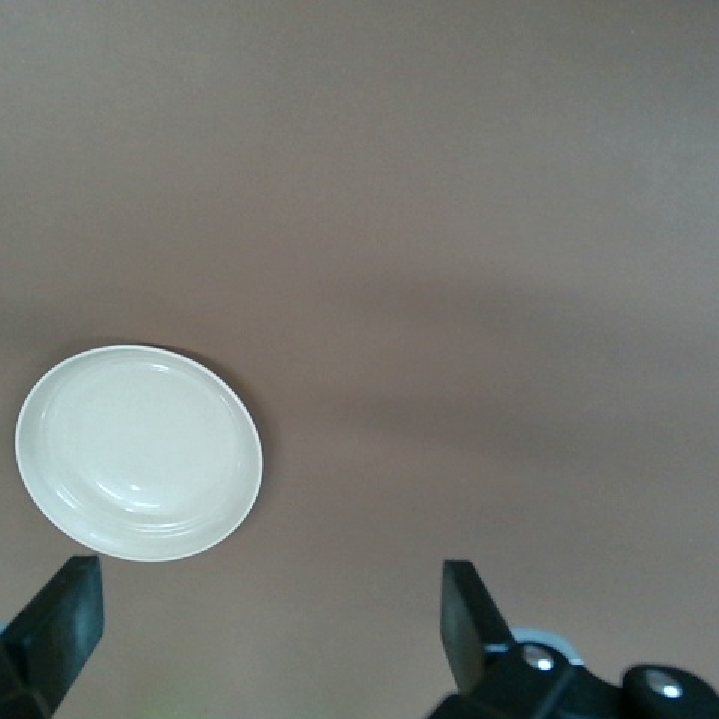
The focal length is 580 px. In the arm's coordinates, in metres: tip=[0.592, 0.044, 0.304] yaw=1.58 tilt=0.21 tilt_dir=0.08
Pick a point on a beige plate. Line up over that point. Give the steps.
Beige plate: at (138, 451)
Going straight down, the gripper lands at: (290, 314)
Error right in the picture ≈ -0.131 m
Error up in the picture ≈ -0.116 m
Picture right, in the arm's axes = (cos(yaw), sin(yaw)) = (cos(1.58), sin(1.58)) = (-0.009, 1.000)
Picture up, in the arm's axes = (-sin(yaw), cos(yaw)) = (-1.000, -0.009)
Move = error right × picture right + error up × picture up = -0.131 × (-0.009, 1.000) + (-0.116) × (-1.000, -0.009) = (0.117, -0.130) m
New position = tip + move = (0.592, 0.044) + (0.117, -0.130) = (0.709, -0.086) m
Distance to move = √(0.117² + (-0.130)²) = 0.175 m
Lined up already (within 0.02 m)? 0.175 ≥ 0.02, so no
